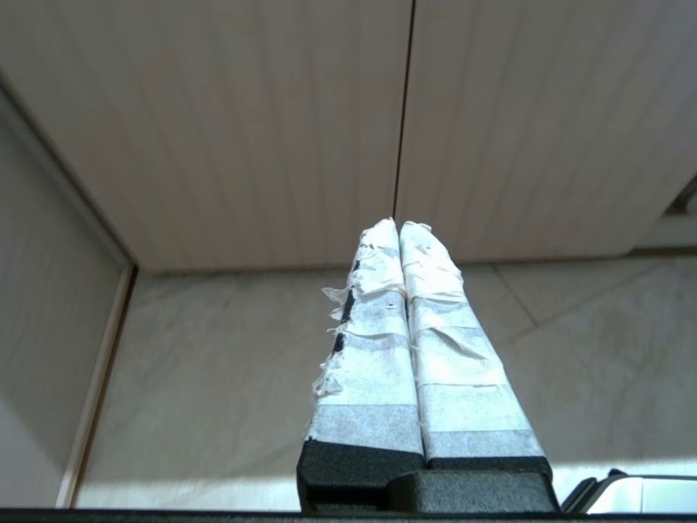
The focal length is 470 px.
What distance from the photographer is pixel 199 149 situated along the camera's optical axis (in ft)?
1.934

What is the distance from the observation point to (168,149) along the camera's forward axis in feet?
1.934

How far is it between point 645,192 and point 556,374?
311 mm

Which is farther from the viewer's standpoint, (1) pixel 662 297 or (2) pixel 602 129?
(1) pixel 662 297

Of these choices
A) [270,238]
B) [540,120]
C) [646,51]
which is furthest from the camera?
[270,238]

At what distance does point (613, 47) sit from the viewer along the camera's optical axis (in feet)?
1.579

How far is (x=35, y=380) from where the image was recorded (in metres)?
0.611

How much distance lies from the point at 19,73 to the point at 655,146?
756 mm

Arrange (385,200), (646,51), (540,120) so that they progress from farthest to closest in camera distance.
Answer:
(385,200)
(540,120)
(646,51)

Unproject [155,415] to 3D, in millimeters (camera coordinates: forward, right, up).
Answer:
(733, -299, -241)

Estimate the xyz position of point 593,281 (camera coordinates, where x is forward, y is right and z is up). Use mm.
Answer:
(853, 452, -37)

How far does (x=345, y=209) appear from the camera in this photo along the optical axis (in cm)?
69.1

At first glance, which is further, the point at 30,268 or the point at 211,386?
the point at 211,386

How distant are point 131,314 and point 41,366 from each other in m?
0.216

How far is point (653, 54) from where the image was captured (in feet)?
1.605

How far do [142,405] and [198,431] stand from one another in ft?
0.337

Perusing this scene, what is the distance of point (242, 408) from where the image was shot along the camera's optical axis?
73.7 cm

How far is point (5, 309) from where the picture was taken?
56.1 centimetres

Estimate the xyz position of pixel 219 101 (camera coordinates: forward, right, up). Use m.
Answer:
(0.529, -0.143, 0.178)

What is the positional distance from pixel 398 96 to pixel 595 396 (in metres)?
0.563

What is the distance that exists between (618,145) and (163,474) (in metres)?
0.777

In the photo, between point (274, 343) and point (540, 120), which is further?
point (274, 343)

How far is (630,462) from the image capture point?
680mm
